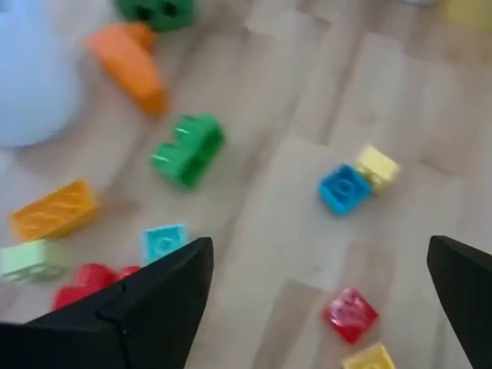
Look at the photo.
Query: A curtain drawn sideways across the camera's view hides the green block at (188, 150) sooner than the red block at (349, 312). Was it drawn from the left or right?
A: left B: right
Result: A
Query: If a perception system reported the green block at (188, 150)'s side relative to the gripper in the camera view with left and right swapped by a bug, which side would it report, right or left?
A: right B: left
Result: A
